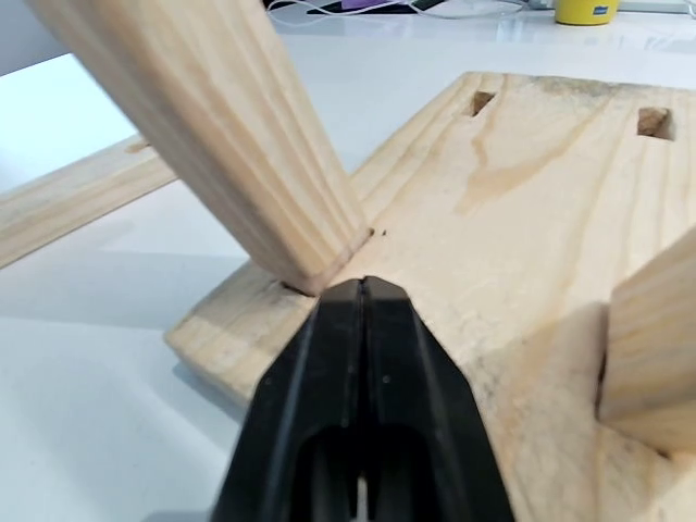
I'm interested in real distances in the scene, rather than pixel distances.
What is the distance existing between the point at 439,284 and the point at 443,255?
0.51 inches

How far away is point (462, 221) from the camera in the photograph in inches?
4.70

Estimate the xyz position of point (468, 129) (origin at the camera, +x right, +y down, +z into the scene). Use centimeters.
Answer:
(5.6, -7.2, 16.0)

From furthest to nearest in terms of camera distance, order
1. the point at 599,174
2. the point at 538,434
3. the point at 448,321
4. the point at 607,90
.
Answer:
1. the point at 607,90
2. the point at 599,174
3. the point at 448,321
4. the point at 538,434

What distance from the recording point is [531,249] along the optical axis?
0.11 metres

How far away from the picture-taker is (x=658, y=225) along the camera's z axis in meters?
0.11

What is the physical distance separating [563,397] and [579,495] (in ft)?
0.07

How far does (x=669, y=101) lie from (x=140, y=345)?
265mm

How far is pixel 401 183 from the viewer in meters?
0.14

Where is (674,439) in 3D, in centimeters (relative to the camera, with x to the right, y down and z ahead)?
(6.5, 3.2, 6.5)

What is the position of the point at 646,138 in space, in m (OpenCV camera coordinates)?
(0.127, -0.060, 0.141)

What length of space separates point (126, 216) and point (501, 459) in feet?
0.71

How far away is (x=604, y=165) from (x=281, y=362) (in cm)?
14.6

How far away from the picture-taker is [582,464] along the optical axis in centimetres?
6.8

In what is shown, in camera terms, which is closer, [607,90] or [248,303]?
[248,303]

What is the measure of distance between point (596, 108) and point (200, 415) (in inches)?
8.50

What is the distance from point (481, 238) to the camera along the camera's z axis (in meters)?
0.11

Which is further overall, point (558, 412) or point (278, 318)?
point (278, 318)

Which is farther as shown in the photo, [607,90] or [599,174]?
[607,90]

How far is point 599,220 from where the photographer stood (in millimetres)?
113

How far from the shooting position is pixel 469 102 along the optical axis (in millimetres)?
179

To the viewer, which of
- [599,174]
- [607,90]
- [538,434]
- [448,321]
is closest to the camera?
[538,434]

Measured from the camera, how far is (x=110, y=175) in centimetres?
19.5
